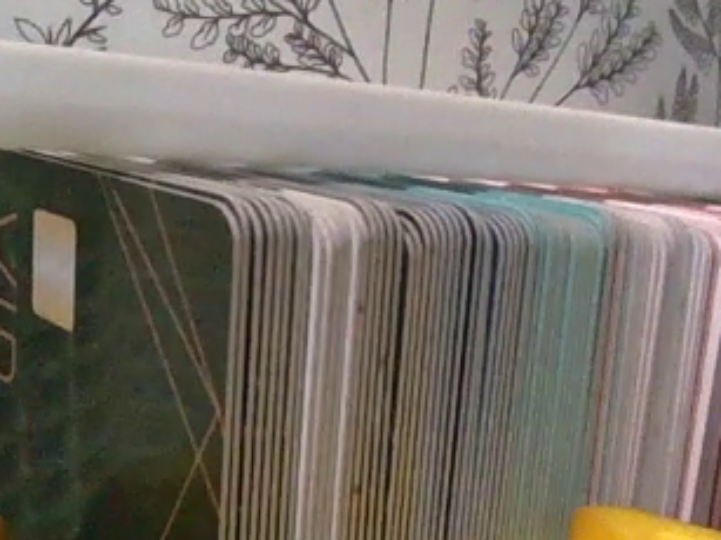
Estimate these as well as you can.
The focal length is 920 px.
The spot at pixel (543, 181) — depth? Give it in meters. 0.11 m
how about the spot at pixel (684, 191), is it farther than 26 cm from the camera no
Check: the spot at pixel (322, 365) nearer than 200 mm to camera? yes
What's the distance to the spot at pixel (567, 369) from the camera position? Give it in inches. 4 in
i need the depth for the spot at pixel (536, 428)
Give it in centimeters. 9 cm
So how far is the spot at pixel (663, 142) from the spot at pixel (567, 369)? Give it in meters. 0.04 m
